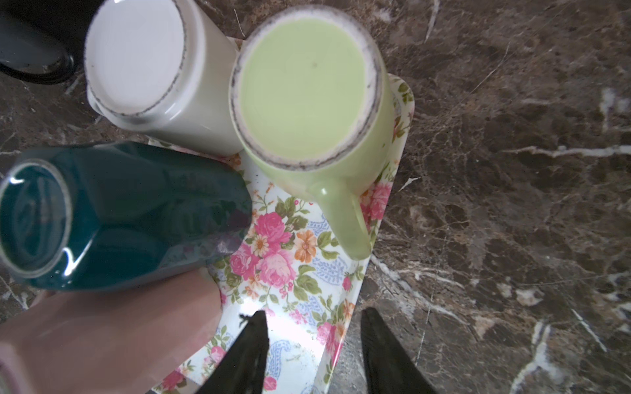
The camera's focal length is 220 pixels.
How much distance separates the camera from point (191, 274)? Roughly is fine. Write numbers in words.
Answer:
seven inches
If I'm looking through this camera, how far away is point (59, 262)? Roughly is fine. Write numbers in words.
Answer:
three inches
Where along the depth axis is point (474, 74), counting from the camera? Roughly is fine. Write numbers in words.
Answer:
six inches
